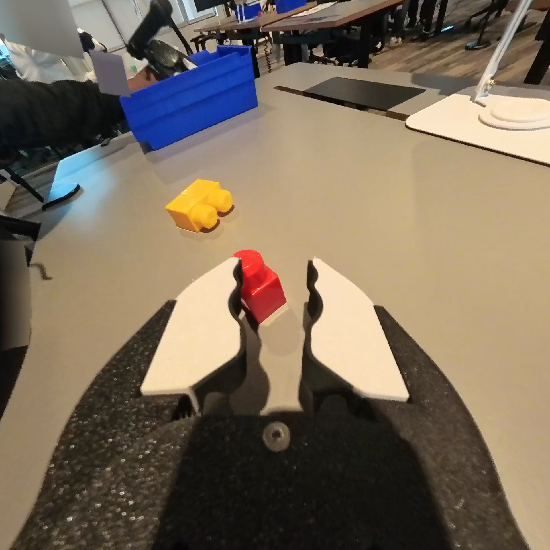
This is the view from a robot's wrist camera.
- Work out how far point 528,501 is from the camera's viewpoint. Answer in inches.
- Its depth is about 4.2 in.
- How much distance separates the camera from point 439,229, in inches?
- Roughly 8.5 in.
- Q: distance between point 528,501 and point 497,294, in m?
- Around 0.118 m.
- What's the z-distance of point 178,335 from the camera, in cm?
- About 7.6 cm.
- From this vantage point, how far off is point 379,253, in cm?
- Depth: 21.4 cm.
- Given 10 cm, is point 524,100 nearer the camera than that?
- No.
